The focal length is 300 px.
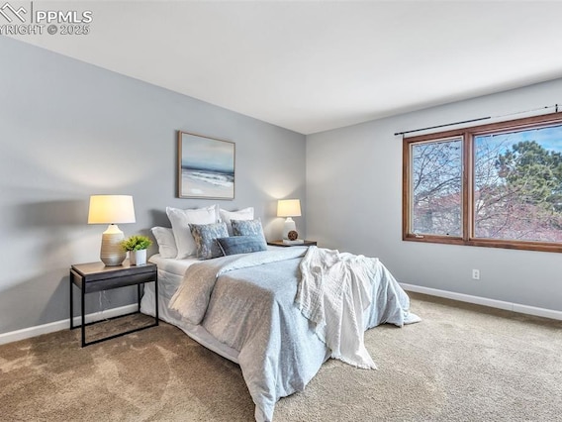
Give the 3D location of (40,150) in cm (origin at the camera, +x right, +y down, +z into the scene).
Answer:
(-211, -53, 268)

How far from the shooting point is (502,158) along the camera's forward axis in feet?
11.5

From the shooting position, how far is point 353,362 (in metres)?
2.18

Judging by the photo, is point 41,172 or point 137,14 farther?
point 41,172

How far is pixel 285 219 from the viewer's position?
5.00 metres

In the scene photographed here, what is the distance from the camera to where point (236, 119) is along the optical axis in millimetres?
4294

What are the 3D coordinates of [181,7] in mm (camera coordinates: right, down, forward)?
(-688, -1409, 2107)

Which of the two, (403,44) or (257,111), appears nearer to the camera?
(403,44)

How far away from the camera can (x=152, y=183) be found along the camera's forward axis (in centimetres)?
342

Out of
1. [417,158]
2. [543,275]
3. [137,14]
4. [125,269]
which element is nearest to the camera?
[137,14]

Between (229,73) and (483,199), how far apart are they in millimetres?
3281

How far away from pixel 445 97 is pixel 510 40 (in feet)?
4.02

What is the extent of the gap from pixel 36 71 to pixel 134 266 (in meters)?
1.89

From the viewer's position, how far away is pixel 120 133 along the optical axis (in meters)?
3.16

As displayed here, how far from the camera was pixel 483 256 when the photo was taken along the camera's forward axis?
141 inches

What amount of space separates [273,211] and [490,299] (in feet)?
10.0

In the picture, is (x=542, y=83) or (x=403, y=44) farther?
(x=542, y=83)

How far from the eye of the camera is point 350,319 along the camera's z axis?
2.27 m

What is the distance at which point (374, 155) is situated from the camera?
4497mm

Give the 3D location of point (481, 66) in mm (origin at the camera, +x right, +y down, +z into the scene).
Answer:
(1904, -1367, 2849)

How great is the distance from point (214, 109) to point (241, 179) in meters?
1.01

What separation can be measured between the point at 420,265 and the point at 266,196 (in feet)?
7.89

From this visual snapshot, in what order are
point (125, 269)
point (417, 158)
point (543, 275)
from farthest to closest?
point (417, 158)
point (543, 275)
point (125, 269)
